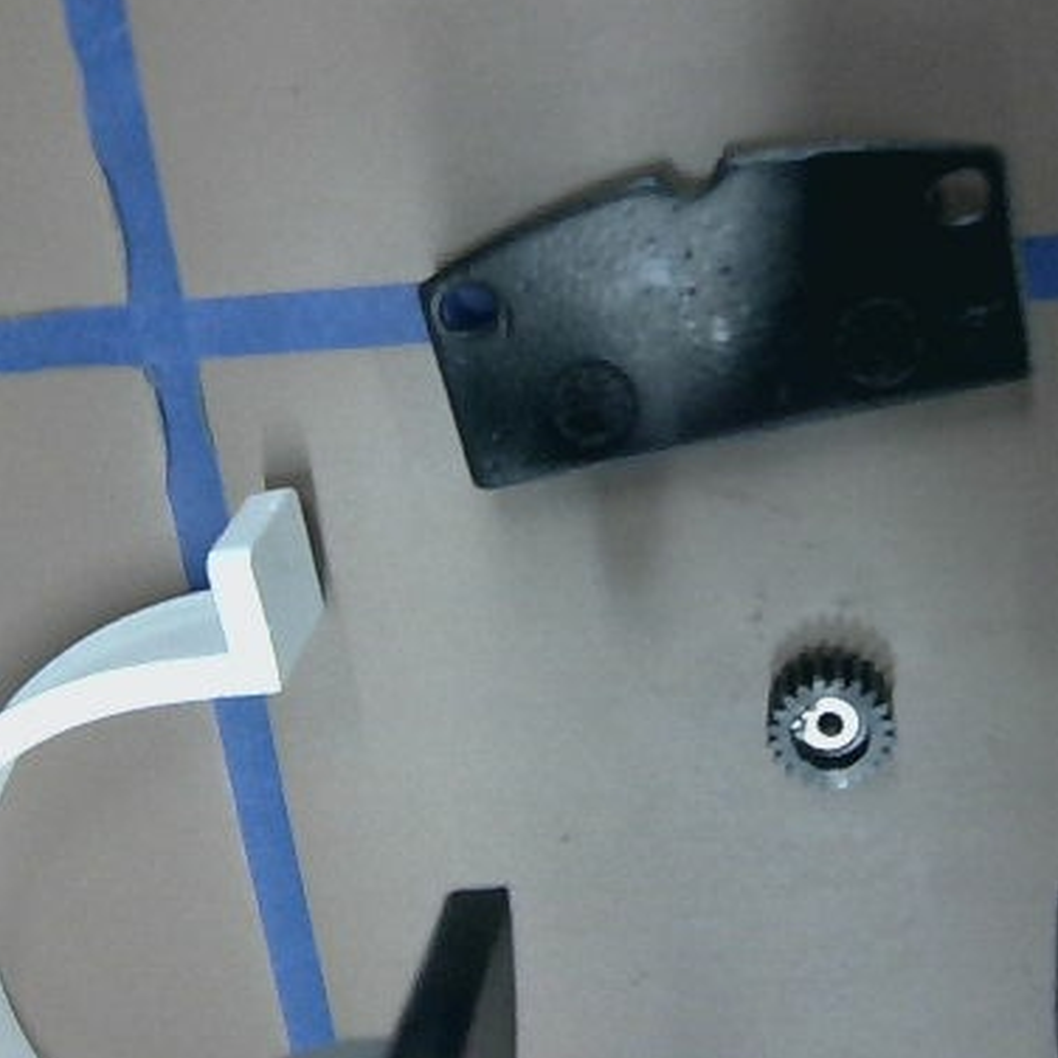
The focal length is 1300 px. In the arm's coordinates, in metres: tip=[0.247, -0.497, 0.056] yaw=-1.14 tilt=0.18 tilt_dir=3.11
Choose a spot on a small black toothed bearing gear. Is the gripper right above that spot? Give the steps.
Small black toothed bearing gear: at (831, 733)
Where the gripper would land: (785, 717)
Gap right in the image ~ 0.008 m
Gap up in the image ~ -0.004 m
Image right, in the arm's axes = (cos(yaw), sin(yaw)) = (cos(-1.14), sin(-1.14)) = (0.418, -0.909)
Image up, in the arm's axes = (-sin(yaw), cos(yaw)) = (0.909, 0.418)
Move = gap right * image right + gap up * image up = 0.008 * (0.418, -0.909) + (-0.004) * (0.909, 0.418) = (0.000, -0.009) m
Goal = tip + move = (0.247, -0.497) + (0.000, -0.009) = (0.247, -0.506) m
Length of the move = sqrt(0.000**2 + (-0.009)**2) = 0.009 m
Lined up (within 0.02 m)? 0.009 < 0.02, so yes
